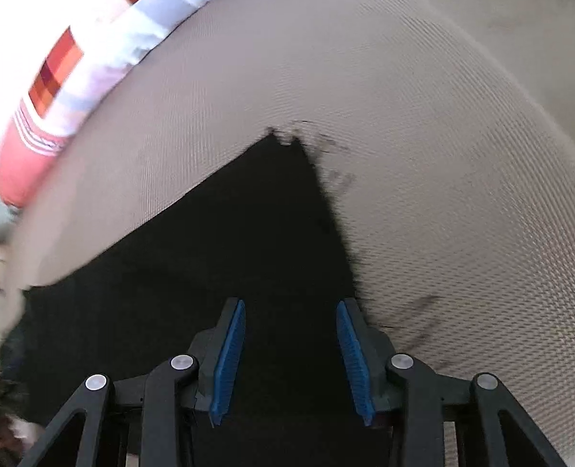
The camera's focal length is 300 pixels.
Question: Camera distance of point <360, 398>?
Answer: ~76 mm.

Question: Find the depth of point <150, 447>.
Answer: ~49 mm.

Question: what depth is point <67, 377> at
Answer: ~263 mm.

Question: Nearer to camera: point <60, 94>, or point <401, 161>?
Answer: Point <401, 161>.

